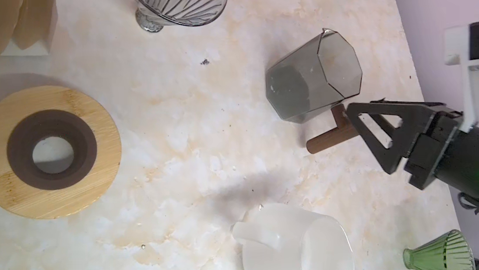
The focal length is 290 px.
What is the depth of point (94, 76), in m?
0.289
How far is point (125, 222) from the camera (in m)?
0.274
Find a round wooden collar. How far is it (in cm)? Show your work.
Position in the image: (44, 112)
Edge pixels: (46, 85), (46, 218)
Size in the image = 218 - 85 = 133 px
True size ~ 9.9 cm
Depth = focal length * true size / size in the image = 290 * 9.9 / 133 = 21.6 cm
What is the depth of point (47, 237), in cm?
24.0
